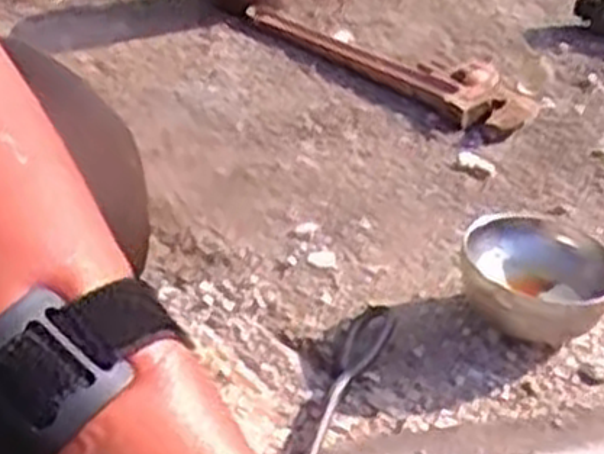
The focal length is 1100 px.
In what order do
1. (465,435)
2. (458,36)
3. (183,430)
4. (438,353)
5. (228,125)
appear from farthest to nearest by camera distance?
(458,36) → (228,125) → (438,353) → (465,435) → (183,430)

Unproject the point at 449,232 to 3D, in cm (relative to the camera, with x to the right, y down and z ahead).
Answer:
(14.2, 0.6, 105.4)

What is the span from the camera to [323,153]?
1.188 m

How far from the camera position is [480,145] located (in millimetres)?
1192

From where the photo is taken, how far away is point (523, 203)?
1.093 m

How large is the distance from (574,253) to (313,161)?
1.118ft

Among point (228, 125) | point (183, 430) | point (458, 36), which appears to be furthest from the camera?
point (458, 36)

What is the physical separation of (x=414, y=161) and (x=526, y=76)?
0.720 ft

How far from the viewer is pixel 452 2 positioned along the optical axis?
1568mm

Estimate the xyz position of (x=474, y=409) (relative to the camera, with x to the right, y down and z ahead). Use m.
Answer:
(0.132, 0.139, 0.838)

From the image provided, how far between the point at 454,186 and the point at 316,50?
14.69 inches

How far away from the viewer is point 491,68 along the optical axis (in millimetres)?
1316

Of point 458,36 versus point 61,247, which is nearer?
point 61,247

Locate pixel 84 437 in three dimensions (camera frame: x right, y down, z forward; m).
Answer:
(-0.057, 0.055, 0.294)

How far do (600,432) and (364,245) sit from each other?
1.036 feet

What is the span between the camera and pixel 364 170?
116.1 cm

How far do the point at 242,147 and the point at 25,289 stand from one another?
2.971 feet

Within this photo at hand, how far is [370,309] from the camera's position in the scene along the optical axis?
947 millimetres

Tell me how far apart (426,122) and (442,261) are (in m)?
0.278

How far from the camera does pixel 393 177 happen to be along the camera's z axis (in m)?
1.150

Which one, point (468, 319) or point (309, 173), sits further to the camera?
point (309, 173)

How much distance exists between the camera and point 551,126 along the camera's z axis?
1.214 meters
